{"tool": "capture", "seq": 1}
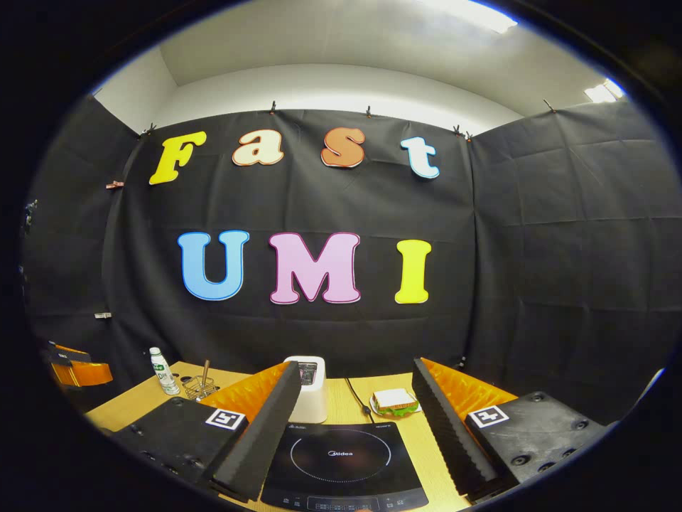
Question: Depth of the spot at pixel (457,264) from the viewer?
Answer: approximately 981 millimeters

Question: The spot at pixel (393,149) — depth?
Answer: approximately 1010 millimeters

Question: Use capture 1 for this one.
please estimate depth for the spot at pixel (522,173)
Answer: approximately 741 millimeters

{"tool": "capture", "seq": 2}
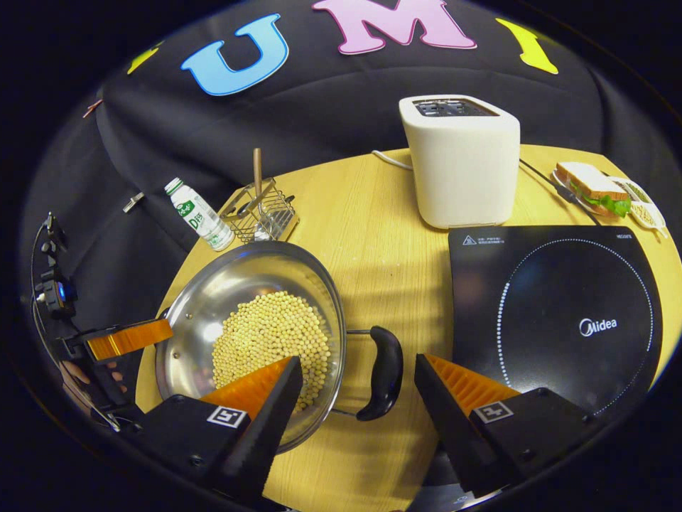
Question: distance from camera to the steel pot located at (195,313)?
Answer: approximately 263 millimeters

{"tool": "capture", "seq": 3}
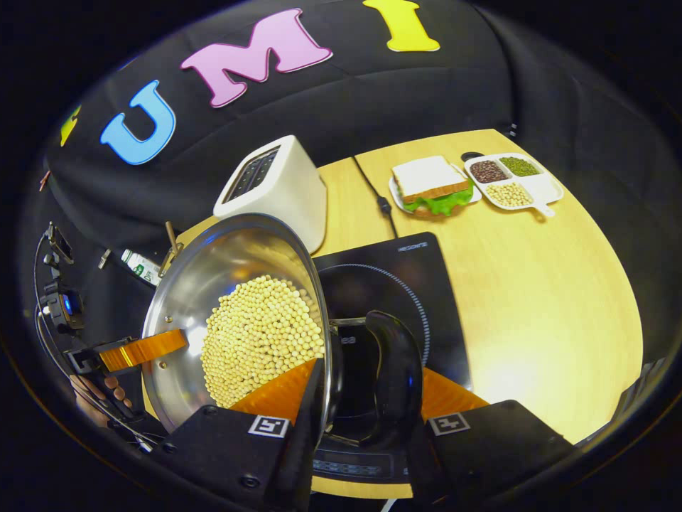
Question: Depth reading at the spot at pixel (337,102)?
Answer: approximately 487 millimeters

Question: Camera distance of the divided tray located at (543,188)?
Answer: approximately 240 millimeters

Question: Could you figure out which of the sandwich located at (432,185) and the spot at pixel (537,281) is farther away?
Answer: the sandwich located at (432,185)

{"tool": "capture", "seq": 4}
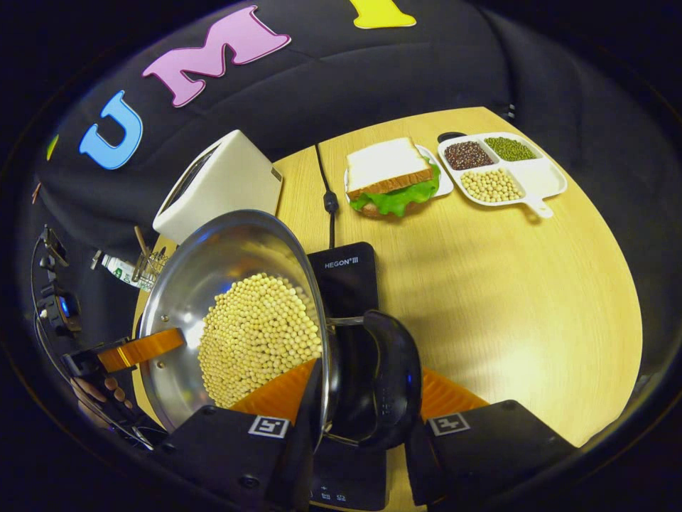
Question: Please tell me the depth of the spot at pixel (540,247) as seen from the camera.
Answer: approximately 162 millimeters

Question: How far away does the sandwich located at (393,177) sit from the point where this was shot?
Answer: approximately 226 millimeters

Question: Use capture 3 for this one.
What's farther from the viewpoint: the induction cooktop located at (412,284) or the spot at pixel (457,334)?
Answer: the induction cooktop located at (412,284)

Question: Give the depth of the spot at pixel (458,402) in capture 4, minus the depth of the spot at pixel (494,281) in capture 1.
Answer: -807 millimeters

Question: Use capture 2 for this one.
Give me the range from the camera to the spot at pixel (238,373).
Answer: approximately 226 millimeters

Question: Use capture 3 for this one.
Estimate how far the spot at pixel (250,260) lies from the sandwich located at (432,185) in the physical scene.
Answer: approximately 264 millimeters

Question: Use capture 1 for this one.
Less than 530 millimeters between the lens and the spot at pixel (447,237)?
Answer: no

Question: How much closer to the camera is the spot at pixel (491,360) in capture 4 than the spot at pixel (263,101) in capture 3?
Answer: 312 millimeters

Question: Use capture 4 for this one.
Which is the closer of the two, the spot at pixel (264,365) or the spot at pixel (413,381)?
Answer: the spot at pixel (413,381)

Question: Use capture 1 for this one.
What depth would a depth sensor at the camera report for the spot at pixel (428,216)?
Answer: approximately 986 millimeters

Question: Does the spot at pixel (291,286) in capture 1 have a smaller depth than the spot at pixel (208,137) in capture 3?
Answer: no

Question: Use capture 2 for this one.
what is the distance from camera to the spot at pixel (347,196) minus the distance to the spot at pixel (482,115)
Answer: approximately 228 millimeters

